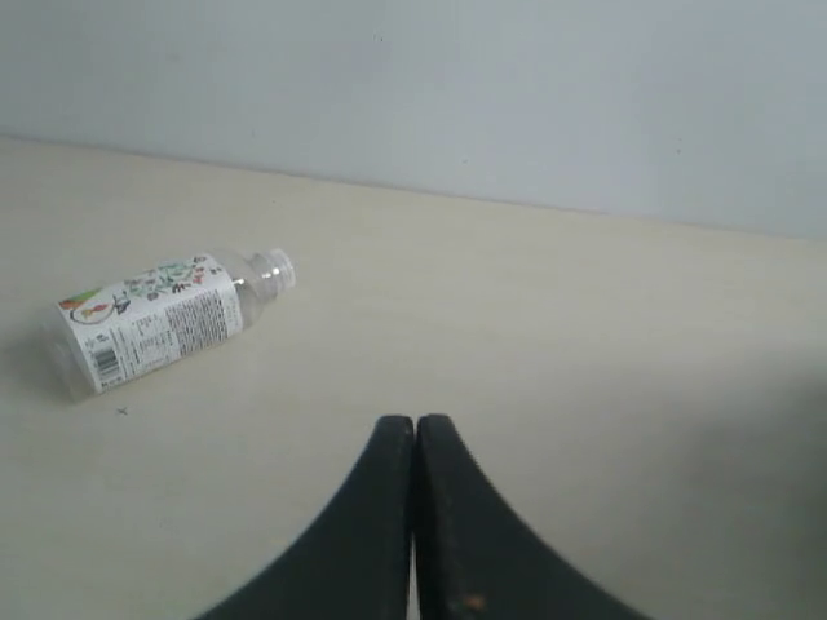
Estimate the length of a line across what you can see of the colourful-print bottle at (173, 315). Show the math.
Actual span: about 7.0 cm
Edge pixels: (154, 269), (190, 355)
Apparent span = sqrt((190 - 154)^2 + (355 - 269)^2) = 93 px
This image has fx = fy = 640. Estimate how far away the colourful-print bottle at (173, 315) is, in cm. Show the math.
Depth = focal length * actual span / apparent span = 640 * 7.0 / 93 = 48.2 cm
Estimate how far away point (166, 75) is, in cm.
72.6
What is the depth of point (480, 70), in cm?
63.5
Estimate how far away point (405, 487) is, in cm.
9.1
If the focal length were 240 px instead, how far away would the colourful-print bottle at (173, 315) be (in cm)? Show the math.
Depth = focal length * actual span / apparent span = 240 * 7.0 / 93 = 18.1 cm
